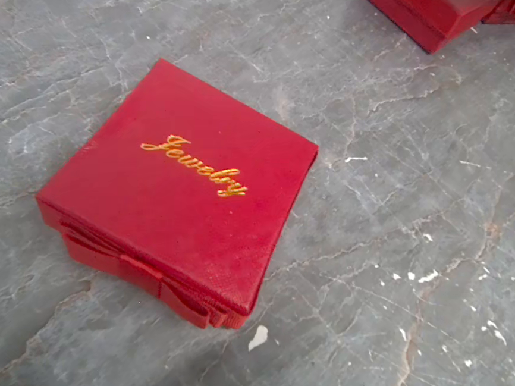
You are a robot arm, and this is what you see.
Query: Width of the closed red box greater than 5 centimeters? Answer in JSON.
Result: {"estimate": true}
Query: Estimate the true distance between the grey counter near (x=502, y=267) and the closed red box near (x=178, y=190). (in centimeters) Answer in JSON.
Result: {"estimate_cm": 18.7}
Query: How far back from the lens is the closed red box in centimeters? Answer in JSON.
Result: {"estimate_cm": 15.6}
